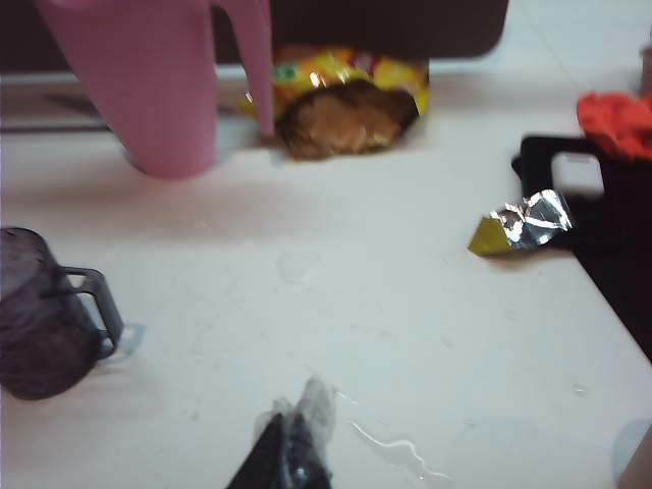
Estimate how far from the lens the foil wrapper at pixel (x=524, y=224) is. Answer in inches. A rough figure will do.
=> Estimated at 16 in.
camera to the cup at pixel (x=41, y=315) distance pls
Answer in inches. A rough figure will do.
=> Estimated at 12 in.
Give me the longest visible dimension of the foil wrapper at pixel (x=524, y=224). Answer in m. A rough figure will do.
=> Maybe 0.09 m.
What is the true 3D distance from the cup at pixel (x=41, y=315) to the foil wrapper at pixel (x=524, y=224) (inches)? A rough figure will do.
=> I get 15 in.
